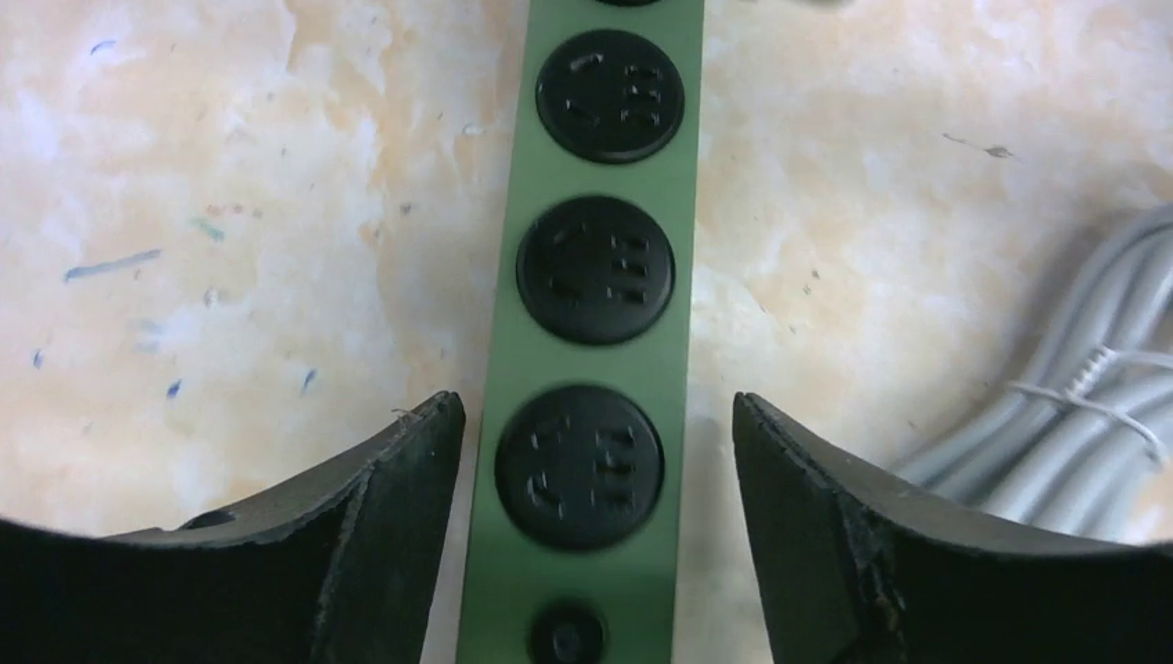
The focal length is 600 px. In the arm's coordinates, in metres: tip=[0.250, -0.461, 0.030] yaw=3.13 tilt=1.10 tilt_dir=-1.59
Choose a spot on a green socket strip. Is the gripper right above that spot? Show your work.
Green socket strip: pixel (576, 497)
Going straight down, the gripper lands at: (596, 409)
Offset right in the image ≈ -0.005 m
Offset up in the image ≈ -0.020 m
Image right, in the arm's axes = (cos(yaw), sin(yaw)) = (cos(3.13), sin(3.13)) = (-1.000, 0.012)
Image up, in the arm's axes = (-sin(yaw), cos(yaw)) = (-0.012, -1.000)
Move = offset right × image right + offset up × image up = -0.005 × (-1.000, 0.012) + (-0.020) × (-0.012, -1.000) = (0.005, 0.020) m
New position = tip + move = (0.250, -0.461) + (0.005, 0.020) = (0.255, -0.441) m
Length of the move = √(0.005² + 0.020²) = 0.021 m
Lined up (within 0.02 m)? 0.021 ≥ 0.02, so no
